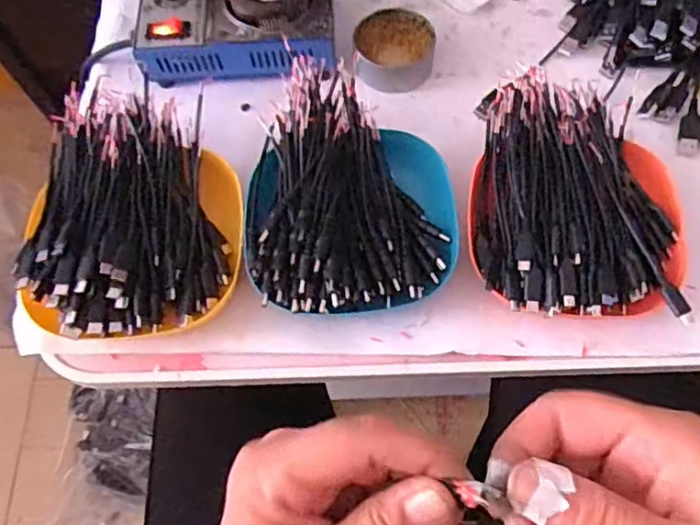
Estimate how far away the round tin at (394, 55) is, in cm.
49.9
